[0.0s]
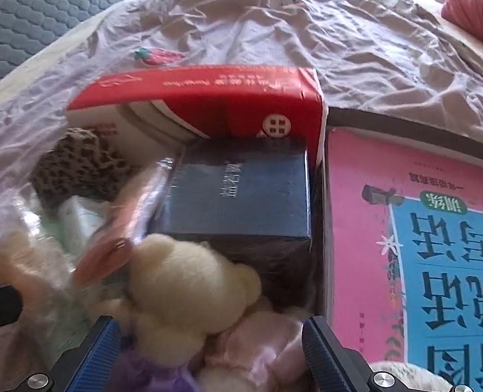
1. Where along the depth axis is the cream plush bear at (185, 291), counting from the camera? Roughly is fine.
about 0.11 meters
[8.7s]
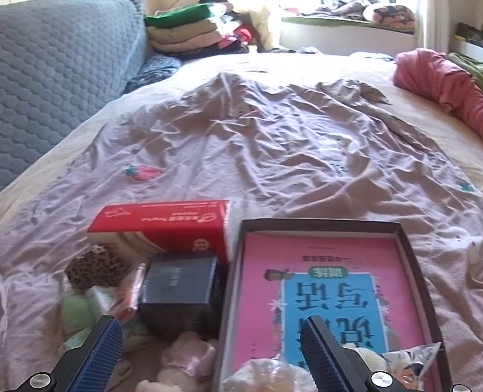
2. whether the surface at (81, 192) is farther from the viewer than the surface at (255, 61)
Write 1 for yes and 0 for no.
0
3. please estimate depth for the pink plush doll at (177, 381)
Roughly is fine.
about 0.22 meters
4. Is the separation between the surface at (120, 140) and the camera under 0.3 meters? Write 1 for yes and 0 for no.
0
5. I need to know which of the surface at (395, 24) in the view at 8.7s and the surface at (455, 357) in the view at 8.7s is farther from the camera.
the surface at (395, 24) in the view at 8.7s
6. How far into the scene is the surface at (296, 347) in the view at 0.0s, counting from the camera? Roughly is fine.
about 0.12 meters
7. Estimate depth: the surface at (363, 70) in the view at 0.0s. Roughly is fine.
about 0.37 meters
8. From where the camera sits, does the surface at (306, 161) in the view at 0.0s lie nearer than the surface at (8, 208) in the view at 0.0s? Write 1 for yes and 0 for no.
1
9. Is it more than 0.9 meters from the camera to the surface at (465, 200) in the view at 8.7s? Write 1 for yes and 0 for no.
0
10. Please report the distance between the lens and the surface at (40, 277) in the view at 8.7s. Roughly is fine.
about 0.37 meters
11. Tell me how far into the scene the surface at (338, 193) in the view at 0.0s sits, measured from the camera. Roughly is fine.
about 0.21 meters
